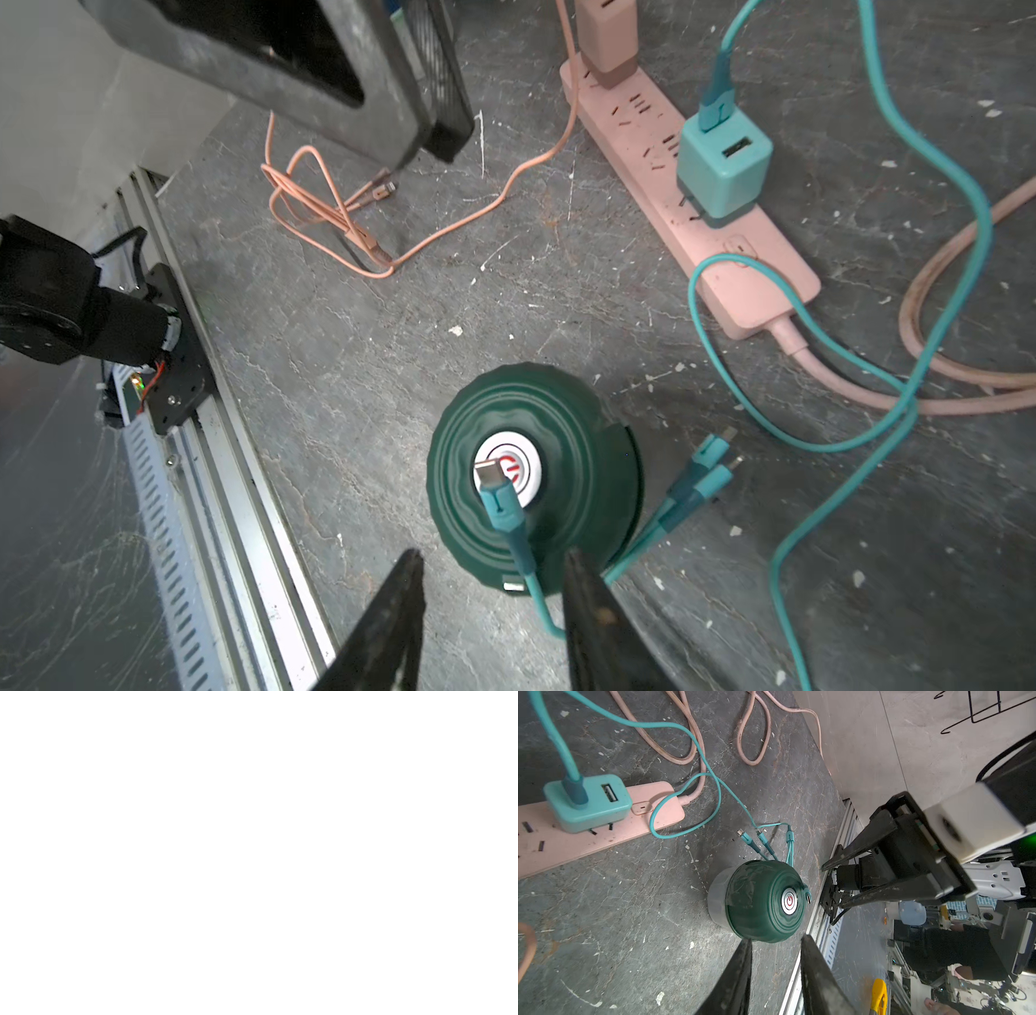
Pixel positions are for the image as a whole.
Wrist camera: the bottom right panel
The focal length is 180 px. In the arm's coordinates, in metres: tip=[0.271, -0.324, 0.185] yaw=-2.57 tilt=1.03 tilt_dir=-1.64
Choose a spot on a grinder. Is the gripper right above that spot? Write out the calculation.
Grinder: pixel (764, 901)
Spot straight below the gripper: (673, 923)
Offset right in the picture ≈ 0.040 m
Offset up in the picture ≈ 0.023 m
Picture right, in the arm's axes = (cos(yaw), sin(yaw)) = (cos(-2.57), sin(-2.57)) = (-0.841, -0.541)
Picture up, in the arm's axes = (-sin(yaw), cos(yaw)) = (0.541, -0.841)
Move = offset right × picture right + offset up × picture up = 0.040 × (-0.841, -0.541) + 0.023 × (0.541, -0.841) = (-0.021, -0.041) m
Target = tip + move = (0.271, -0.324) + (-0.021, -0.041) = (0.250, -0.365) m
Length of the move = √((-0.021)² + (-0.041)²) = 0.046 m
Lined up (within 0.02 m)? 0.046 ≥ 0.02, so no
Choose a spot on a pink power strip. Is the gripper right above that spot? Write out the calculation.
Pink power strip: pixel (587, 837)
Spot straight below the gripper: (673, 923)
Offset right in the picture ≈ -0.086 m
Offset up in the picture ≈ 0.072 m
Picture right, in the arm's axes = (cos(yaw), sin(yaw)) = (cos(-2.57), sin(-2.57)) = (-0.841, -0.541)
Picture up, in the arm's axes = (-sin(yaw), cos(yaw)) = (0.541, -0.841)
Move = offset right × picture right + offset up × picture up = -0.086 × (-0.841, -0.541) + 0.072 × (0.541, -0.841) = (0.111, -0.014) m
Target = tip + move = (0.271, -0.324) + (0.111, -0.014) = (0.382, -0.338) m
Length of the move = √(0.111² + (-0.014)²) = 0.112 m
Lined up (within 0.02 m)? 0.112 ≥ 0.02, so no
